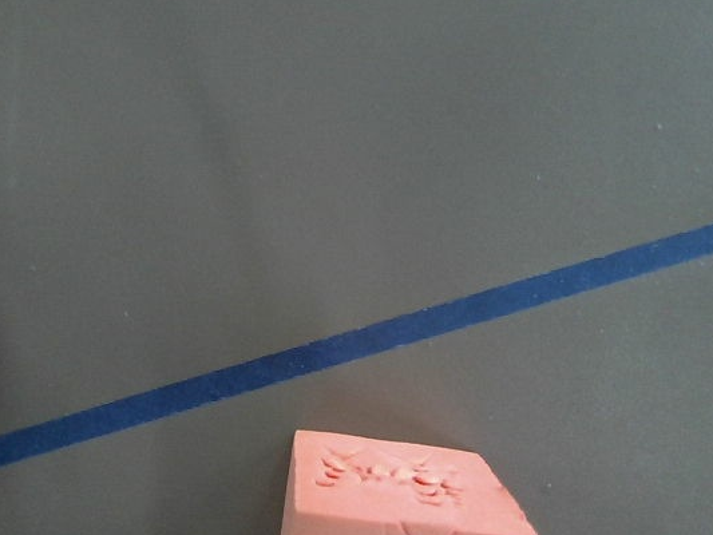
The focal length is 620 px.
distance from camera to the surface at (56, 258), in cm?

19 cm or so.

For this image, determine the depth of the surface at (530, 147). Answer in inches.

Estimated at 8 in.

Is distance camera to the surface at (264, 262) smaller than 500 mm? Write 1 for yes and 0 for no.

1

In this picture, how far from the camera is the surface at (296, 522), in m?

It's 0.14 m away.

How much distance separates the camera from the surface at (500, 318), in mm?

Approximately 208 mm.

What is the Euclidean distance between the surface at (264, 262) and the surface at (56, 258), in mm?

Roughly 65 mm.

